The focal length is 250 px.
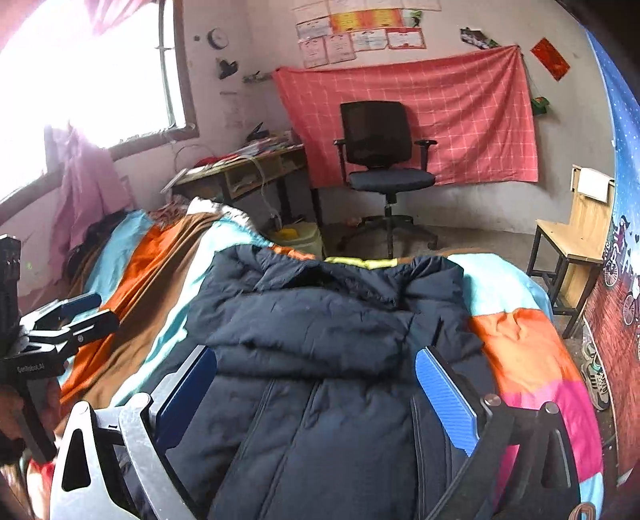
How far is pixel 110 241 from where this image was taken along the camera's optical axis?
60.2 cm

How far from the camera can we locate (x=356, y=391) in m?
0.27

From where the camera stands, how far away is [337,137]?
1538mm

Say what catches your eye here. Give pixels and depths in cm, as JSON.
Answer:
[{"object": "red cloth", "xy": [420, 112], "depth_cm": 127.4}]

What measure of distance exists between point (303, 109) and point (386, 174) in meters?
0.81

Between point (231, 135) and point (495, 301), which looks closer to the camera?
point (495, 301)

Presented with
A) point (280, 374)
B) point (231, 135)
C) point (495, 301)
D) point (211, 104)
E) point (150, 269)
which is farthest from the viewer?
point (231, 135)

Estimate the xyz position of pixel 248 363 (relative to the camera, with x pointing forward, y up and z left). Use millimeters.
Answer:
(300, -112, 91)

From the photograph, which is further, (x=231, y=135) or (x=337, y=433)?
(x=231, y=135)

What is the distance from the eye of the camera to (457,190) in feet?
4.92

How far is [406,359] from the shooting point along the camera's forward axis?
288 mm

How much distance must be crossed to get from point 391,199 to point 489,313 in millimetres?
1139

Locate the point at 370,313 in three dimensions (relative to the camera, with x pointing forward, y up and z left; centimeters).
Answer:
(33.8, -5.0, -7.4)

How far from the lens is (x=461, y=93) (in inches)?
42.55

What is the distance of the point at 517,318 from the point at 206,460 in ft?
1.68

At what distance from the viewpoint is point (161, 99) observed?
2.886ft

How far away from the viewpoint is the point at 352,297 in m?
0.38

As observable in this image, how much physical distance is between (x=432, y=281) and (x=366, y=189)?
0.94 meters
